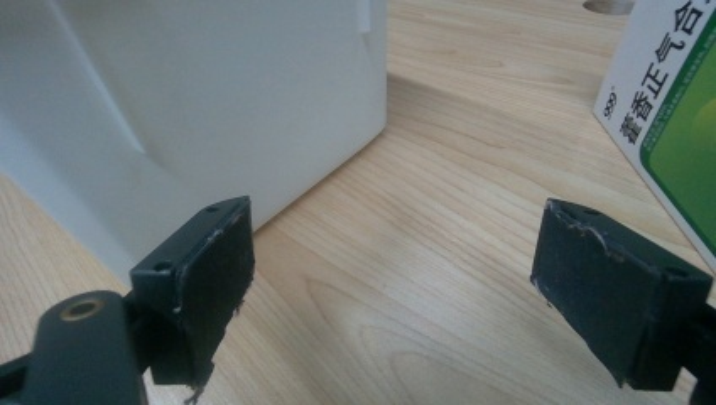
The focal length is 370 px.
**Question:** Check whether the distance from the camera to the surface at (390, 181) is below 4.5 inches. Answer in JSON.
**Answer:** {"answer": false}

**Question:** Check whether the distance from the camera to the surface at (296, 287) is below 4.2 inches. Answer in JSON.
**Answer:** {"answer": false}

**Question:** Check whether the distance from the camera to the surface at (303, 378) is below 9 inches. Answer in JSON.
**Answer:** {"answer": true}

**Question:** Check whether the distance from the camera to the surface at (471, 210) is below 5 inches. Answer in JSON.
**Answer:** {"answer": false}

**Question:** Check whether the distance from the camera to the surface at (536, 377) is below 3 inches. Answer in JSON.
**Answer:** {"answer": false}

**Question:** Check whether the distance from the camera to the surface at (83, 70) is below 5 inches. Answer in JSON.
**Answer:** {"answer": true}

